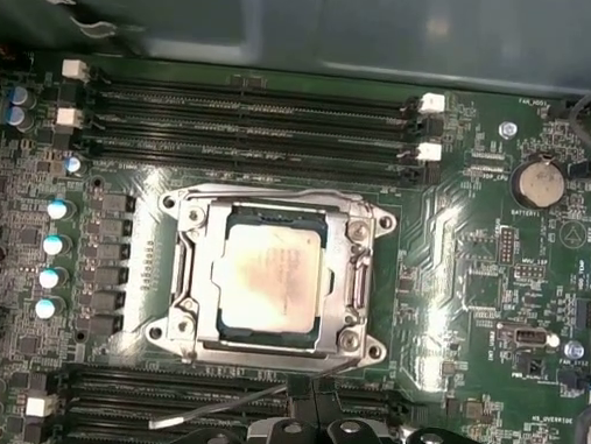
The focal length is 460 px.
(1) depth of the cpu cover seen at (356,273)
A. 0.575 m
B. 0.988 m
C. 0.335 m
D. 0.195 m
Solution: D. 0.195 m
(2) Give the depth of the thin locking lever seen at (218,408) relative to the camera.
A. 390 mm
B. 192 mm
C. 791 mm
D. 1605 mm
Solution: B. 192 mm
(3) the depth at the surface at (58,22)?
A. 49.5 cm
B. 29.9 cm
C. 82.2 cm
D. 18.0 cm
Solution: D. 18.0 cm
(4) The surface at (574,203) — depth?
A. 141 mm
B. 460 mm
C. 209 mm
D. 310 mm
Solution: C. 209 mm
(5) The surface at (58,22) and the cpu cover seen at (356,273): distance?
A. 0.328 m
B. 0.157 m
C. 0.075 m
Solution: B. 0.157 m
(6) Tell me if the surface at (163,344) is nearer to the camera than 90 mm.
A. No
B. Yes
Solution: A. No
